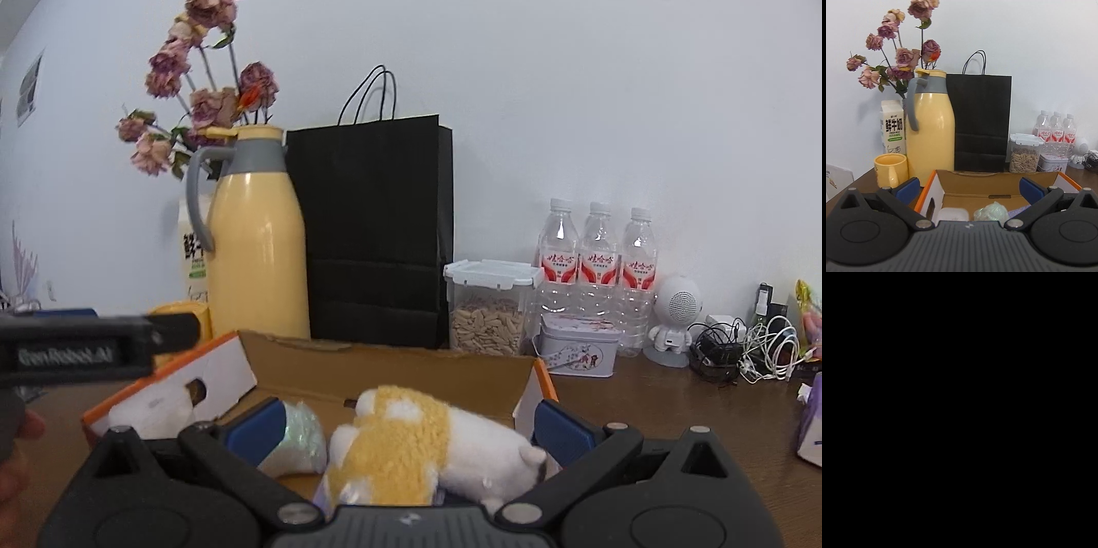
[request] In the actual world, the yellow mug at (890, 169) is how far from the seed jar at (1024, 155), in centimetres? Round it.
[reply] 41
[request] What depth does the camera see the milk carton at (893, 128) at, in centimetres? Round it.
[reply] 48
[request] Which is farther away in this picture, the yellow thermos jug at (929, 129) or the black paper bag at (981, 121)?
[reply] black paper bag
[request] how far away is point (901, 54) from the camera in this shot
[centimetres] Round it.
[reply] 38
[request] Where along the depth axis is the open cardboard box at (992, 179), counting from the camera, in centimetres? Round it.
[reply] 36
[request] What's the depth of the tin at (1053, 164) in this frame, in centimetres? Round it.
[reply] 48
[request] Estimate the true distance between the milk carton at (893, 128) and the tin at (1053, 164). [centimetres] Round it.
[reply] 56
[request] Has the seed jar at (1024, 155) got more than 20 centimetres of space between it and the camera?
[reply] Yes.
